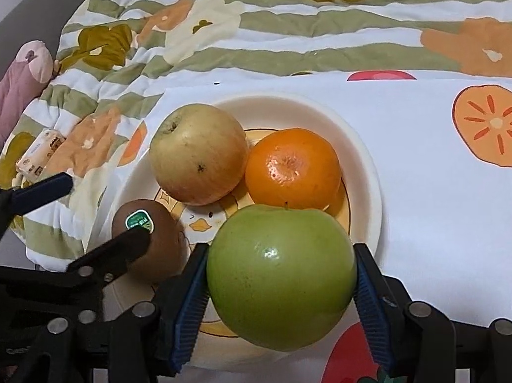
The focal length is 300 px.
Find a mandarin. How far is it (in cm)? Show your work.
Location: (292, 169)
Opposite edges: (246, 166), (341, 170)
Size in pixels = sqrt((341 - 246)^2 + (170 - 166)^2) = 95 px
Real size ≈ 5.5 cm
Depth = focal length * real size / size in pixels = 300 * 5.5 / 95 = 17.4 cm
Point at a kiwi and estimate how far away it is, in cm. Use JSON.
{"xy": [163, 260], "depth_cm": 18.8}
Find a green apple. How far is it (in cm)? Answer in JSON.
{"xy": [281, 269], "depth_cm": 9.2}
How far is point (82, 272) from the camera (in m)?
0.11
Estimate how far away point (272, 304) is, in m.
0.09
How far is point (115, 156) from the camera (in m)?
0.60
